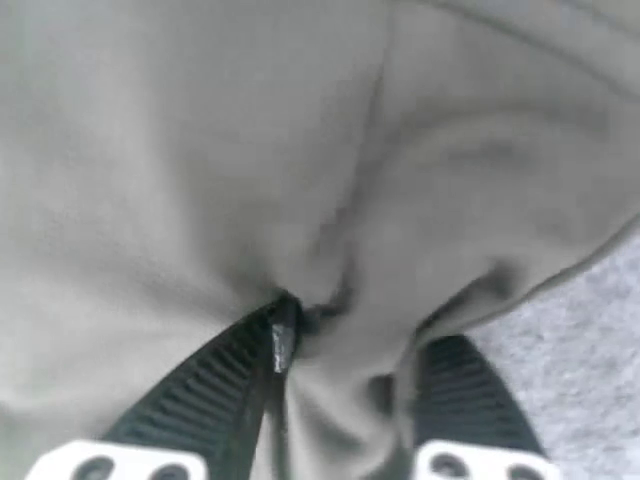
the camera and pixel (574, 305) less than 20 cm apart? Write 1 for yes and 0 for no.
1
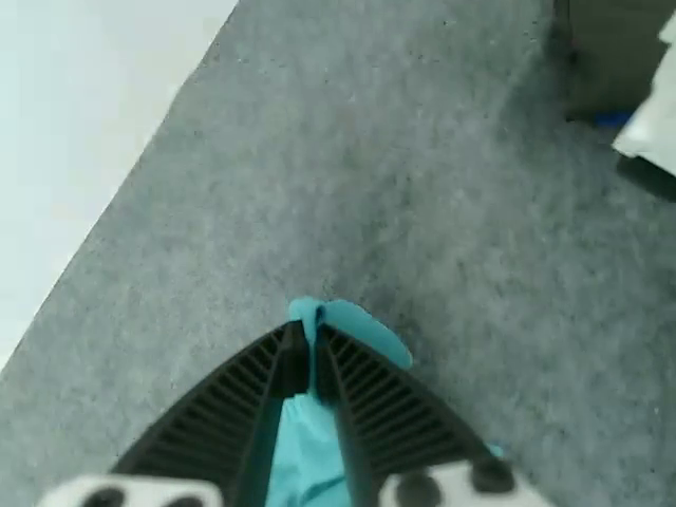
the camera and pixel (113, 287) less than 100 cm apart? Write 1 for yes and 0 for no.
1
